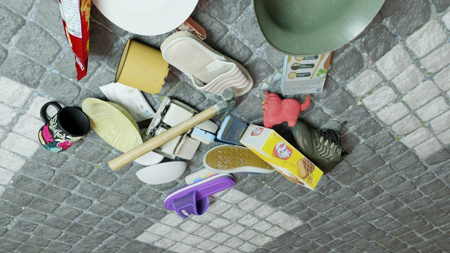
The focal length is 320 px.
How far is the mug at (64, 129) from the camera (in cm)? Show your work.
Edges: (40, 128), (90, 128)
Actual size: about 12.4 cm
Apparent size = 90 - 40 = 50 px
Distance = focal length * actual size / apparent size = 320 * 12.4 / 50 = 79.4 cm
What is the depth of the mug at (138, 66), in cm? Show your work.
Edges: (120, 58), (167, 74)
Actual size: about 10.9 cm
Apparent size = sqrt((167 - 120)^2 + (74 - 58)^2) = 50 px
Distance = focal length * actual size / apparent size = 320 * 10.9 / 50 = 69.8 cm
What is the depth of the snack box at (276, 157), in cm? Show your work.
Edges: (246, 128), (317, 182)
Actual size: about 24.7 cm
Apparent size = sqrt((317 - 246)^2 + (182 - 128)^2) = 89 px
Distance = focal length * actual size / apparent size = 320 * 24.7 / 89 = 88.8 cm
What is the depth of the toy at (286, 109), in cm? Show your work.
Edges: (261, 103), (310, 103)
Actual size: about 12.4 cm
Apparent size = 310 - 261 = 49 px
Distance = focal length * actual size / apparent size = 320 * 12.4 / 49 = 81.0 cm
